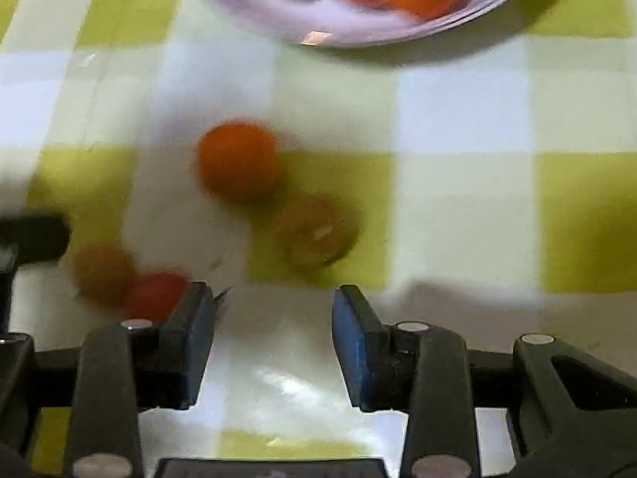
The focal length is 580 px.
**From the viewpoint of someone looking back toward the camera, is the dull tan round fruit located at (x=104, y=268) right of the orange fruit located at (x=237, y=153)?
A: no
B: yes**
B: yes

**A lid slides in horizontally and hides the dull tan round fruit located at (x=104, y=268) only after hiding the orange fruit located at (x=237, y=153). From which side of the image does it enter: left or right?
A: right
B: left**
A: right

